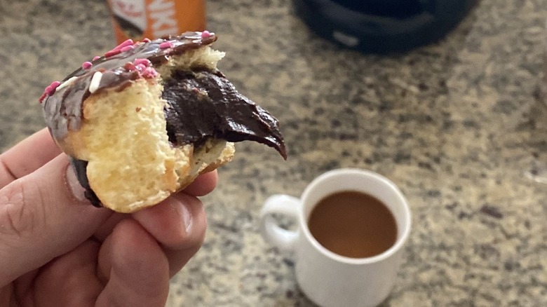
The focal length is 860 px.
Does the camera see point (102, 86) from a shorter distance than point (151, 250)? Return a boolean.

True

How far is point (151, 250) located from the bitten donut located at (151, 119)? Measure in millimetres.

About 58 millimeters

Is the camera more than 500 millimeters away from the bitten donut located at (151, 119)? Return a boolean.

False

the depth at point (104, 163)? Measure in millimetres.

About 253 millimeters

Quick one: depth of point (88, 116)? Measure in millimetres.

About 248 millimeters

What's the 3D distance point (102, 86) to point (104, 163)? Measure in millimetres.

About 23 millimeters

